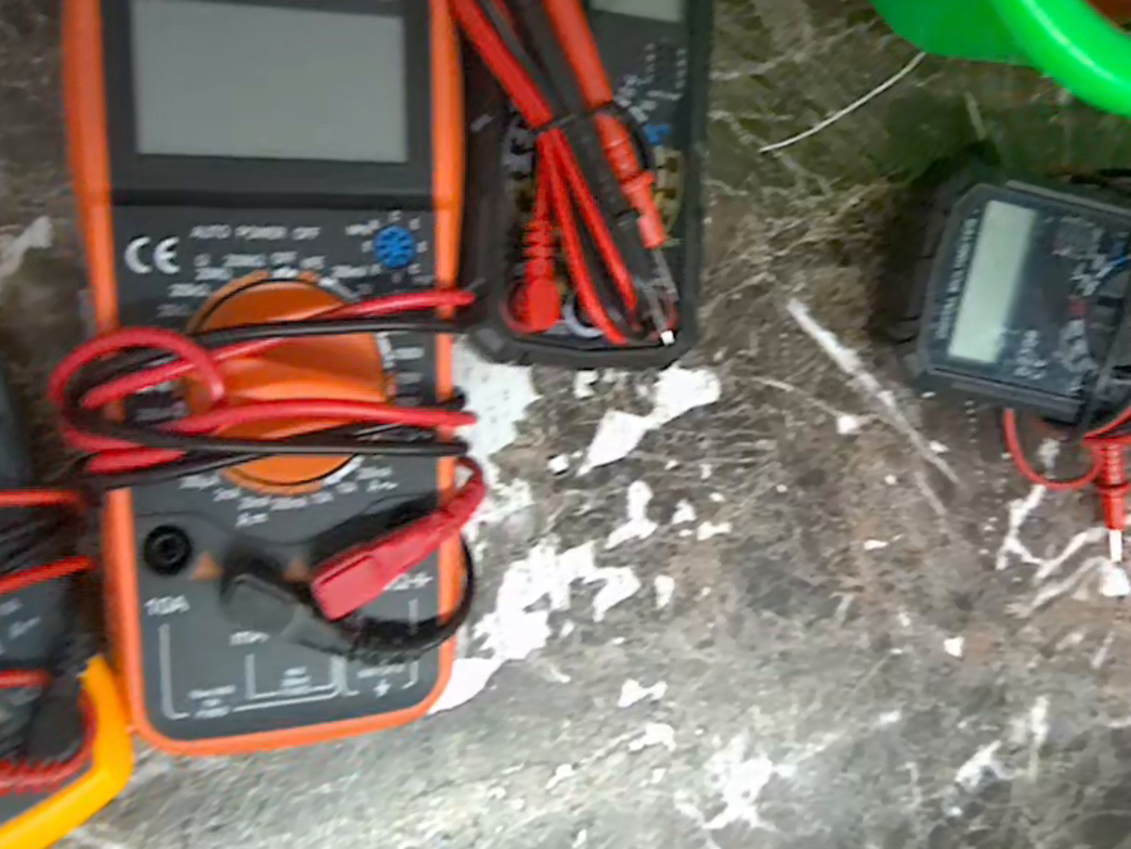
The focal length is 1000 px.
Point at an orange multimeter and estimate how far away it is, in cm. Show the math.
Position in the image: (260, 418)
Opposite edges: (96, 338), (467, 319)
Apparent size = sqrt((467 - 96)^2 + (338 - 319)^2) = 371 px
Real size: about 7.6 cm
Distance = focal length * real size / apparent size = 1000 * 7.6 / 371 = 20.5 cm
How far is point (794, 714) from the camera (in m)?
0.319
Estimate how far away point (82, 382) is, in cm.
20.9
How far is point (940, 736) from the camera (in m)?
0.339
